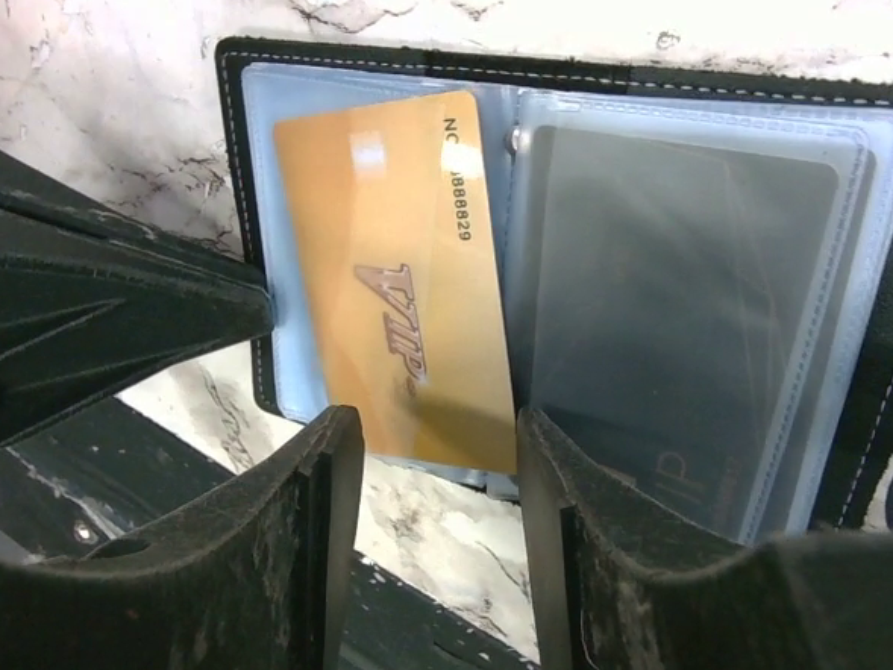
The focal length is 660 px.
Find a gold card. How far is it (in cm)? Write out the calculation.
Location: (382, 161)
Opposite edges: (373, 105), (419, 458)
Size in the image = sqrt((419 - 373)^2 + (458 - 105)^2) = 356 px
Actual size ≈ 8.4 cm
Distance = focal length * actual size / size in the image = 660 * 8.4 / 356 = 15.6 cm
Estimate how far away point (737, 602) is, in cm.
3.7
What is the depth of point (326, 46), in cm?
14.6
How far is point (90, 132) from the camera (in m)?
0.201
